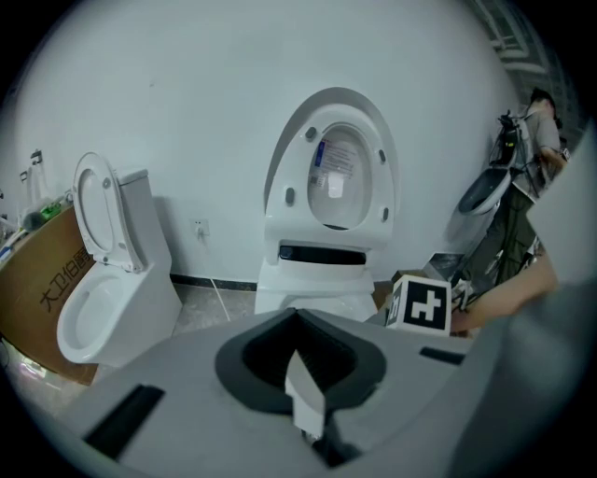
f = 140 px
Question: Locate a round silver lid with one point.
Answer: I can't find the round silver lid in this picture.

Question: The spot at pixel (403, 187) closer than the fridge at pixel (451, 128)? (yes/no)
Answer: I can't see the fridge here.

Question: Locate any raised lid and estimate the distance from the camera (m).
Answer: (333, 173), 0.41 m

